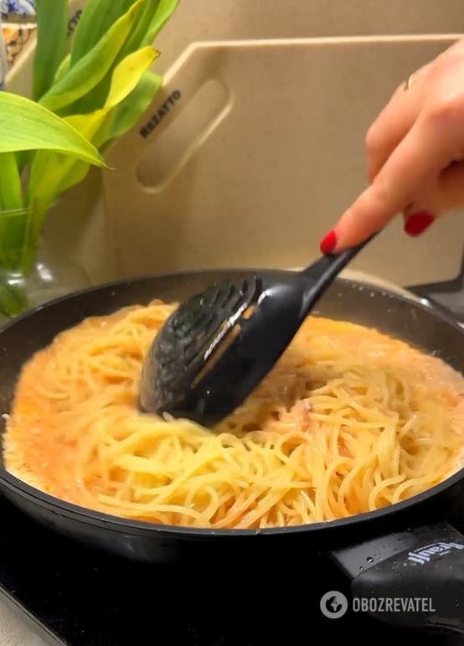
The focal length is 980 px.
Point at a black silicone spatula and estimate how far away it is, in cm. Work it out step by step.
Position in the image: (229, 341)
Edges: (142, 410), (372, 237)
Apparent size = √((372 − 142)² + (410 − 237)²) = 288 px
Actual size ≈ 15.5 cm
Distance from the camera = focal length × actual size / apparent size = 980 × 15.5 / 288 = 52.7 cm
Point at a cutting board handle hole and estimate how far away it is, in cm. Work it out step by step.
Position in the image: (183, 136)
Edges: (141, 185), (224, 85)
Apparent size = √((224 − 141)² + (185 − 85)²) = 130 px
Actual size ≈ 9.7 cm
Distance from the camera = focal length × actual size / apparent size = 980 × 9.7 / 130 = 73.1 cm
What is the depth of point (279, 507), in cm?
47.5
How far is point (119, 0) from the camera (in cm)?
62.3
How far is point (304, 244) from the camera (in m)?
0.78
